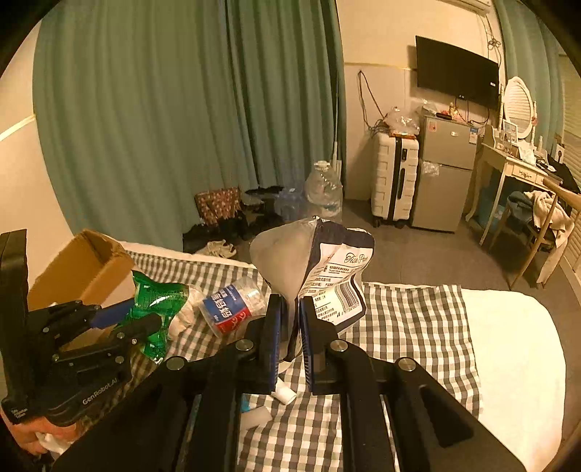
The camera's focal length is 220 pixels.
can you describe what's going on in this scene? black gripper fingers are reaching over a checkered cloth, with a crumpled packet with a barcode right by their tips and a green packet, a labelled container and an open box off to the left. another dark robotic arm or gripper comes in from the left edge. behind that there are long green curtains, a white suitcase, a small fridge, a wall-mounted tv and a desk with a mirror.
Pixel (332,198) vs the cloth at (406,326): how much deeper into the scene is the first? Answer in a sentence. It's 42.6 in deeper.
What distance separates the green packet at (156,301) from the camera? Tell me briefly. Around 6.6 in.
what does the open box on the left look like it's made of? brown cardboard
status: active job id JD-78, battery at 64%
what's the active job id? the active job id is JD-78.
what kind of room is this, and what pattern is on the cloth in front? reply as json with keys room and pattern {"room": "lived-in room, like a bedroom or small apartment", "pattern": "black and white checks"}
